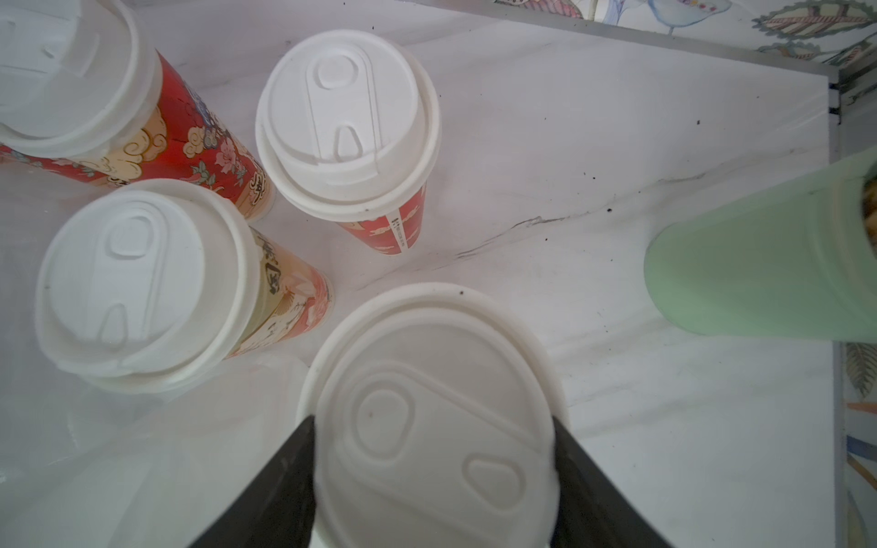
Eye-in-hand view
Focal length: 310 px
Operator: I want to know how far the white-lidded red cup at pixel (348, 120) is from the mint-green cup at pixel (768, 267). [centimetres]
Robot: Roughly 26.7 centimetres.
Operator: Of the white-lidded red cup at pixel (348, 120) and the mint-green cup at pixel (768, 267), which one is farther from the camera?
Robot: The mint-green cup.
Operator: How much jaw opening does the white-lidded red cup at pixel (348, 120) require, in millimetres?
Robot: Roughly 82 millimetres.
